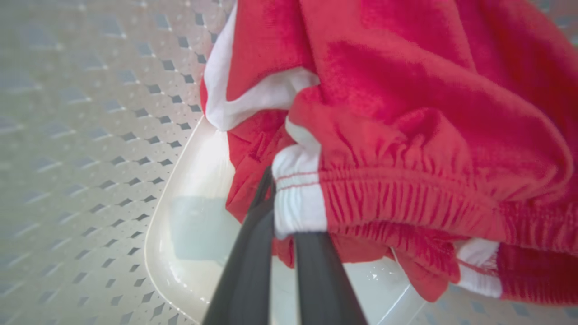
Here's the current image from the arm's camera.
If you measured from the camera, how much farther would the spot at pixel (183, 173) be than the spot at pixel (74, 62)? Use centimeters. 8.1 centimeters
If you measured from the camera, how much farther would the spot at pixel (141, 296) be than the spot at pixel (58, 206)? Use centimeters. 4.7 centimeters
For this image, determine the depth of the spot at pixel (169, 18). Use centimeters. 8.3 centimeters
camera to the spot at pixel (73, 176) distance pls
Use centimeters. 8.0 centimeters
